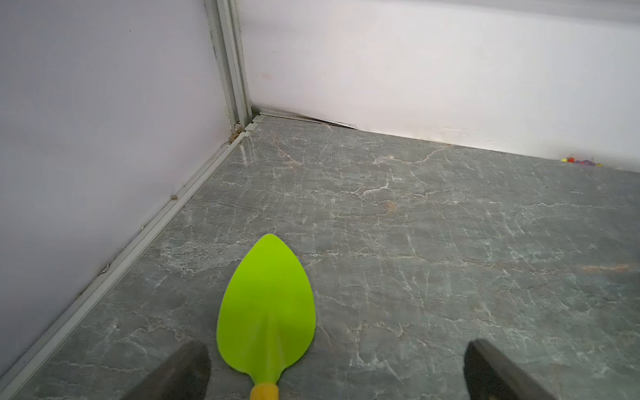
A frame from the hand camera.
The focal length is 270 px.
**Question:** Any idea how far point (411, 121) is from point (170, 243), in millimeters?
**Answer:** around 361 millimeters

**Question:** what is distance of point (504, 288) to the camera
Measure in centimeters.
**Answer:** around 23.0 centimeters

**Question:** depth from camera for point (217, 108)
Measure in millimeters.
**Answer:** around 390 millimeters

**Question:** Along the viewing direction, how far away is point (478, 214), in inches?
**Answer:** around 11.7 inches

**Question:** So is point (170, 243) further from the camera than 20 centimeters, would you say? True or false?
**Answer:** true

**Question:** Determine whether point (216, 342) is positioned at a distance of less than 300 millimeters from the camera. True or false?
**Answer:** true

